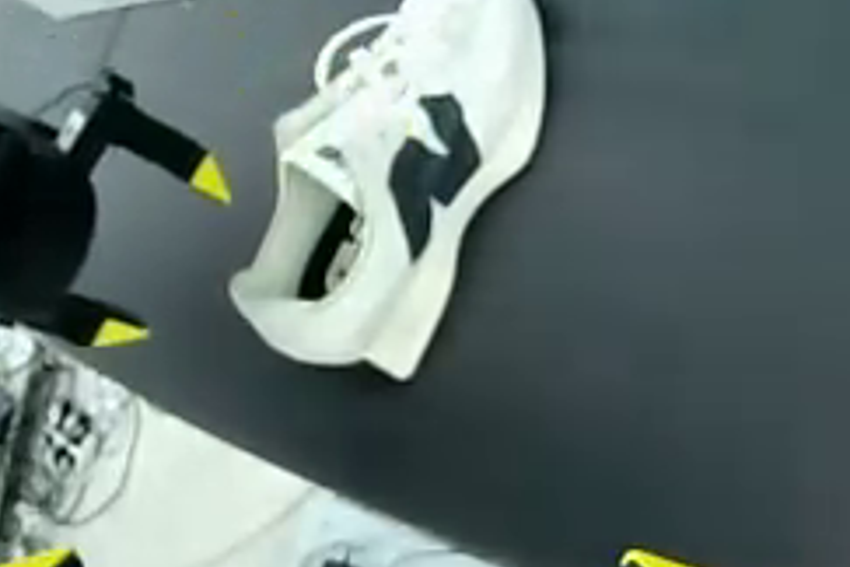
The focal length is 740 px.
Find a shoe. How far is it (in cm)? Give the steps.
Location: (425, 117)
Opposite edges: (297, 106), (479, 205)
Apparent span = sqrt((479 - 297)**2 + (205 - 106)**2) = 207 px
Physical span ~ 12.5 cm
Distance = focal length * physical span / apparent span = 740 * 12.5 / 207 = 44.7 cm
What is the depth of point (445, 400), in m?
0.452
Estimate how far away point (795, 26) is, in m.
0.364
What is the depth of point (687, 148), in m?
0.394
